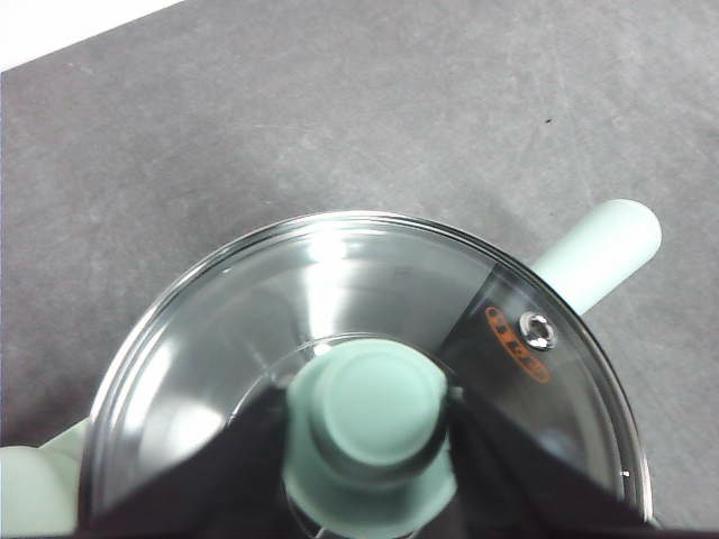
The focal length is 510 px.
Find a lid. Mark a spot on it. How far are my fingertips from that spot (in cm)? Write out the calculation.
Where the fingertips would meet: pixel (372, 392), depth ≈ 12.3 cm
Lid: pixel (328, 302), depth ≈ 18.2 cm
Forward = object depth − fingertip depth = 18.2 − 12.3 = 5.9 cm
Right of the fingertips ≈ -1.5 cm
Down from the fingertips ≈ -1.8 cm
Total distance = √(forward² + right² + down²) = √(5.9² + (-1.5)² + (-1.8)²) = 6.3 cm
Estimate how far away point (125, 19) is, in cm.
42.7
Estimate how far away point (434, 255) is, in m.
0.181
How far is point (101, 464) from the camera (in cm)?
14.7
